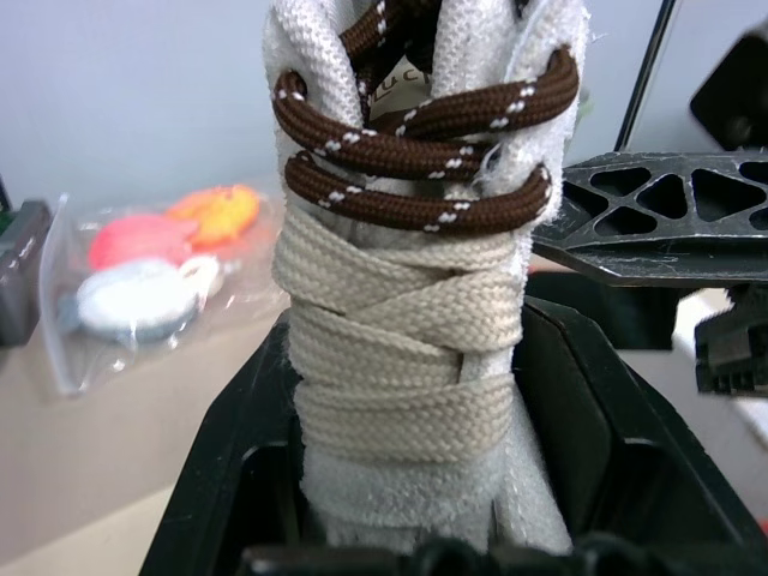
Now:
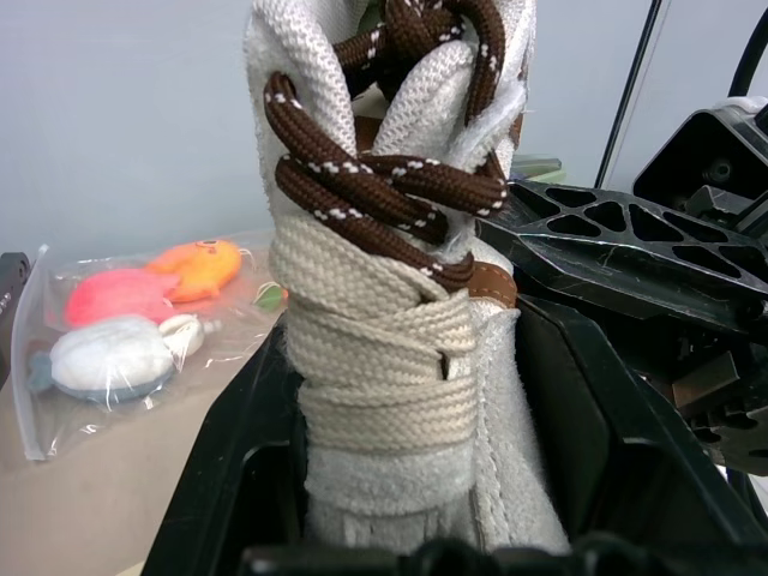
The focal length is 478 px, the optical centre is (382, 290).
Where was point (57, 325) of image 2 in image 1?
[80, 269]
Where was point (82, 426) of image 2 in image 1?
[110, 364]
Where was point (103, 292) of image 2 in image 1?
[124, 237]
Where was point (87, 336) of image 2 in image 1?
[109, 278]
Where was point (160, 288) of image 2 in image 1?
[179, 233]
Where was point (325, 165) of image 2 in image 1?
moved
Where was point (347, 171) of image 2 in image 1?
moved
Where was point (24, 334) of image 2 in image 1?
[50, 278]
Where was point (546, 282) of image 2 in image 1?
moved
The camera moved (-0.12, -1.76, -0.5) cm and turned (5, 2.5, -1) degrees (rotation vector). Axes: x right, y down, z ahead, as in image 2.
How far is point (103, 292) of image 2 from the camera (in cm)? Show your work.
Same point in image 1: (124, 237)
Lens distortion: small
Without the rotation = (124, 237) rotated by (-5, -2.5, 1) degrees = (99, 273)
Shift in y = 273 - 292 = -19 px
Pixels from centre = 273 - 290 = -17 px
Depth = (focal length * move down - pixels from centre * move ahead) / shift = (478 * (-1.76) - (-17) * (-0.5)) / (-19) = (-841.28 - 8.5) / (-19) = -849.78 / (-19) = 44.7 cm
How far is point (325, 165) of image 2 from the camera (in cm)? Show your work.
Same point in image 1: it moved, so can't triangulate
Depth by eye: about 5.8 cm
